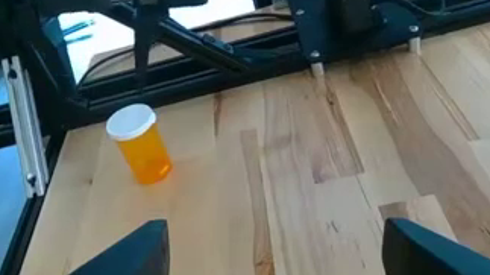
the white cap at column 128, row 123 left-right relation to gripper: left
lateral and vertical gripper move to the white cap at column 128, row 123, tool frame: left: 109 mm / down: 75 mm
